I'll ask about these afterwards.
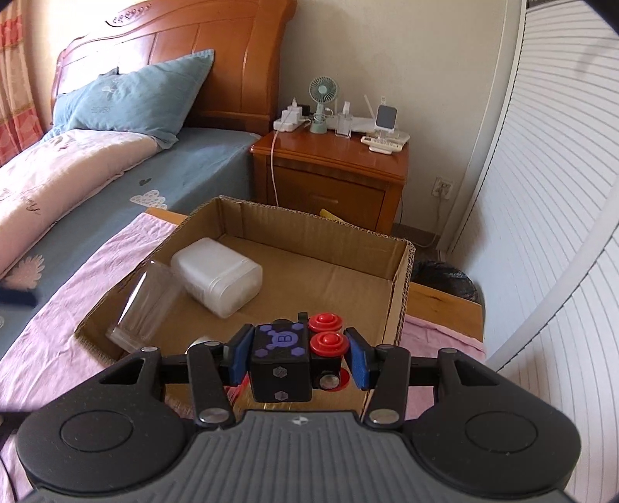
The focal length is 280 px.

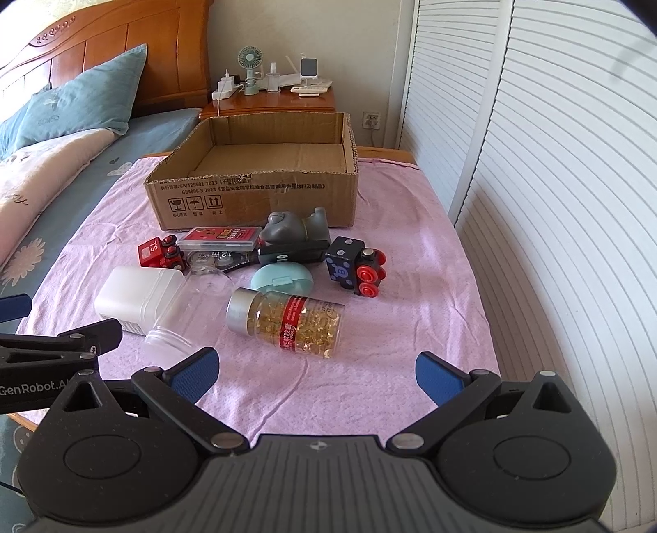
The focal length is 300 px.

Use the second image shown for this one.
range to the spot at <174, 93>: 96 cm
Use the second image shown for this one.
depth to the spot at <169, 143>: 79 cm
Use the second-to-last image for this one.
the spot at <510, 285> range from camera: 58 cm
